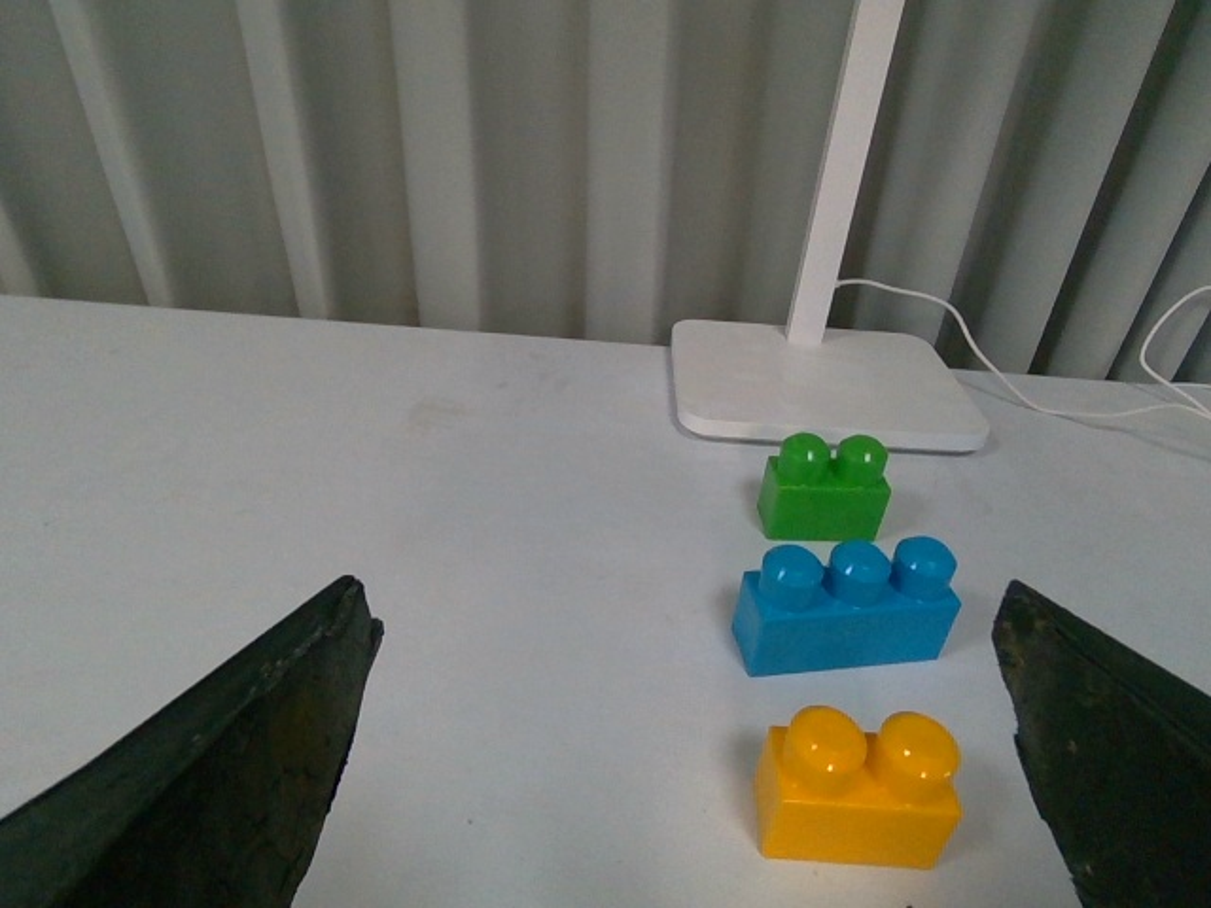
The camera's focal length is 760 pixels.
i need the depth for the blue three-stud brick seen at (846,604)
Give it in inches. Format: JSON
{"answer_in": 13.0}
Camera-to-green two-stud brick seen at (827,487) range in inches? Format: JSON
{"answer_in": 15.9}
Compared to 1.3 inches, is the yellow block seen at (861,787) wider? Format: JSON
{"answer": true}
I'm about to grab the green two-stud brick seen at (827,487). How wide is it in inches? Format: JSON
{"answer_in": 2.7}
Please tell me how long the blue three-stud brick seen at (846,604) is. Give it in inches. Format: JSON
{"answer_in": 3.9}
